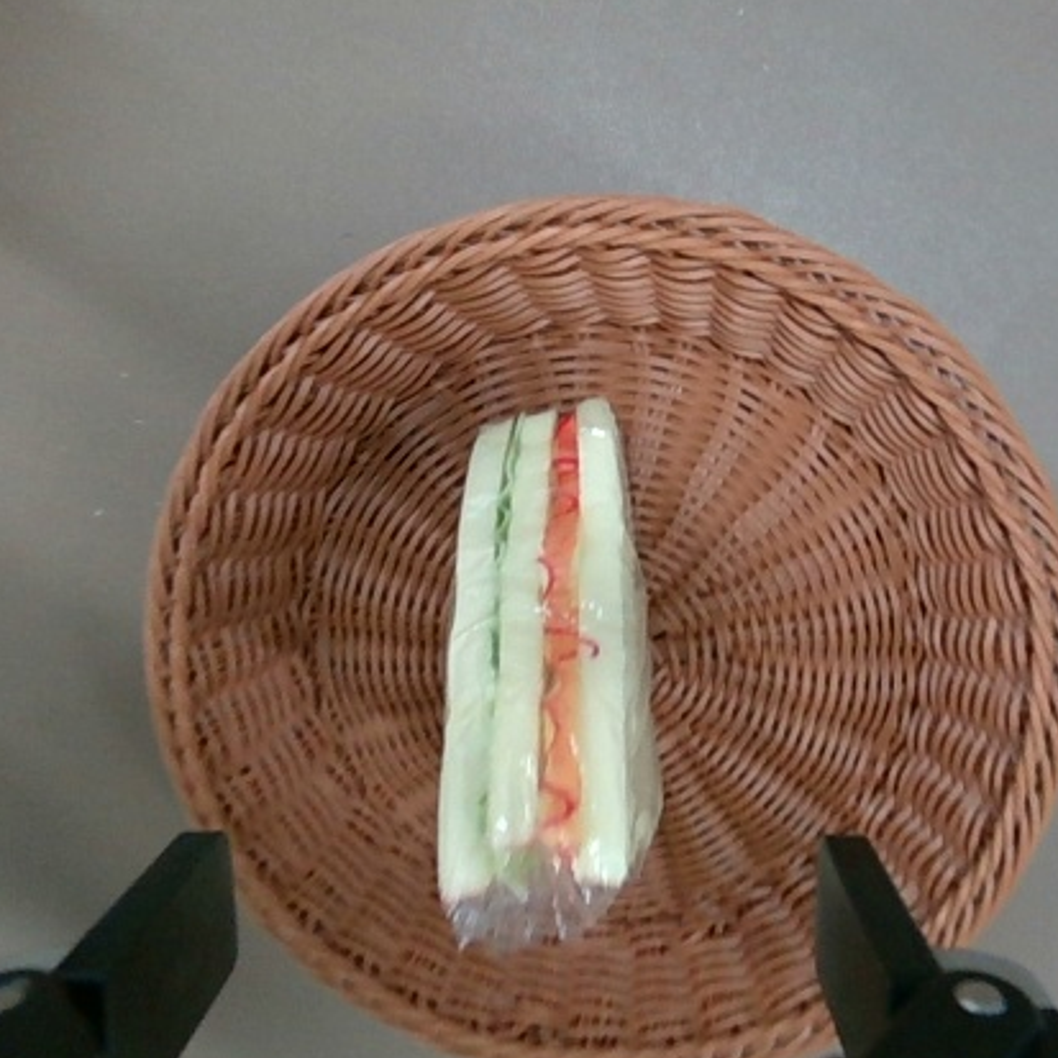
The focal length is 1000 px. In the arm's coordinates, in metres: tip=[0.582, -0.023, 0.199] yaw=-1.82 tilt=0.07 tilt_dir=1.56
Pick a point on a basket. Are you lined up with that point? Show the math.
Basket: pixel (856, 675)
Spot straight below the gripper: (585, 652)
Offset right in the picture ≈ 0.087 m
Offset up in the picture ≈ -0.031 m
Picture right, in the arm's axes = (cos(yaw), sin(yaw)) = (cos(-1.82), sin(-1.82)) = (-0.247, -0.969)
Picture up, in the arm's axes = (-sin(yaw), cos(yaw)) = (0.969, -0.247)
Move = offset right · picture right + offset up · picture up = 0.087 · (-0.247, -0.969) + (-0.031) · (0.969, -0.247) = (-0.052, -0.077) m
Target = tip + move = (0.582, -0.023) + (-0.052, -0.077) = (0.530, -0.100) m
Length of the move = √((-0.052)² + (-0.077)²) = 0.093 m
Lined up (within 0.02 m)? 0.093 ≥ 0.02, so no
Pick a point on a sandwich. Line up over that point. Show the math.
Sandwich: pixel (544, 685)
Spot straight below the gripper: (585, 652)
Offset right in the picture ≈ -0.011 m
Offset up in the picture ≈ -0.007 m
Picture right, in the arm's axes = (cos(yaw), sin(yaw)) = (cos(-1.82), sin(-1.82)) = (-0.247, -0.969)
Picture up, in the arm's axes = (-sin(yaw), cos(yaw)) = (0.969, -0.247)
Move = offset right · picture right + offset up · picture up = -0.011 · (-0.247, -0.969) + (-0.007) · (0.969, -0.247) = (-0.004, 0.012) m
Target = tip + move = (0.582, -0.023) + (-0.004, 0.012) = (0.578, -0.011) m
Length of the move = √((-0.004)² + 0.012²) = 0.013 m
Already lined up (within 0.02 m)? 0.013 < 0.02, so yes
